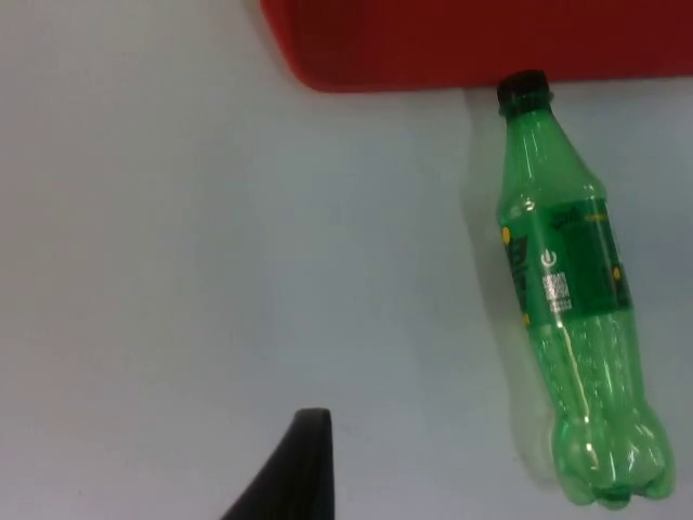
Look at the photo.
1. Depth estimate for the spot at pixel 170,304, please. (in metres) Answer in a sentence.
The spot at pixel 170,304 appears at a camera distance of 0.364 metres.
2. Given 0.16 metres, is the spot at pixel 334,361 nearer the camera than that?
nope
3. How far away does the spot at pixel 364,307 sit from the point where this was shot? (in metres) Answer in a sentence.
The distance from the camera to the spot at pixel 364,307 is 0.383 metres.
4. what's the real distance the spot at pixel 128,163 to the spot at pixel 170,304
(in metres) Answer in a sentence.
Going straight from the spot at pixel 128,163 to the spot at pixel 170,304 covers 0.084 metres.
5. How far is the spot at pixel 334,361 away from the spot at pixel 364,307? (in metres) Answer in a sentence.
The spot at pixel 364,307 lies at a distance from the spot at pixel 334,361 of about 0.036 metres.
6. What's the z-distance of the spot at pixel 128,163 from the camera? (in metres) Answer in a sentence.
Measured from the camera, the spot at pixel 128,163 is 0.375 metres away.
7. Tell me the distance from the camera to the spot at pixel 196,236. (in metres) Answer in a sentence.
The camera sees the spot at pixel 196,236 at a depth of 0.374 metres.
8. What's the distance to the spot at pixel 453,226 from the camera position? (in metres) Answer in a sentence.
The distance between the lens and the spot at pixel 453,226 is 0.402 metres.
